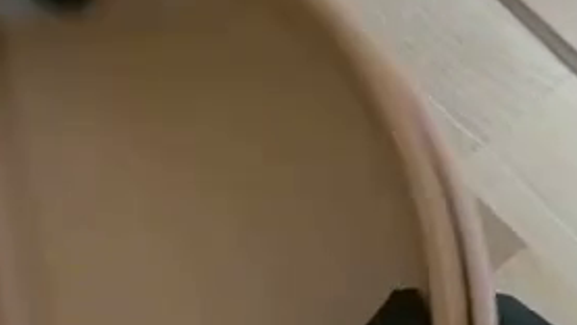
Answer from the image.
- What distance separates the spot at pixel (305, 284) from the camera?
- 117 millimeters
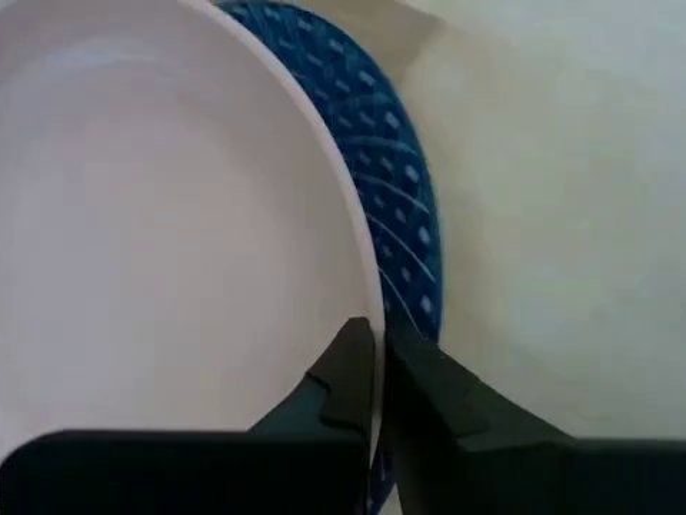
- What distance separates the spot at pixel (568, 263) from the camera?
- 119 millimeters
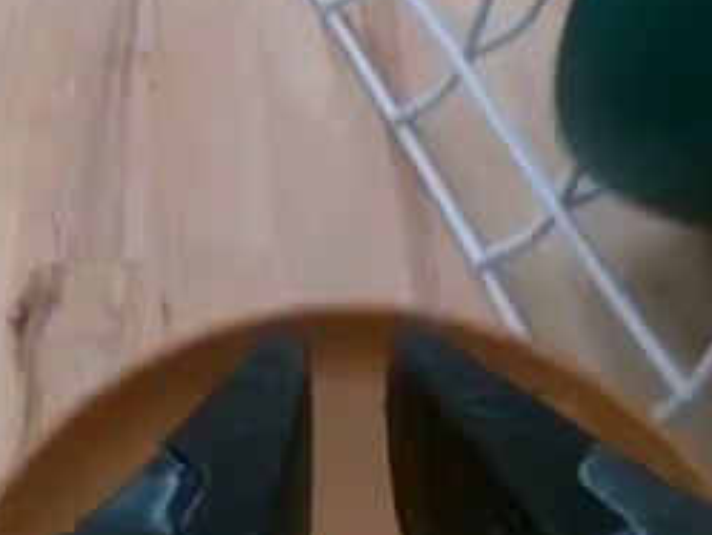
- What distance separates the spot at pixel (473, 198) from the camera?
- 334 millimeters
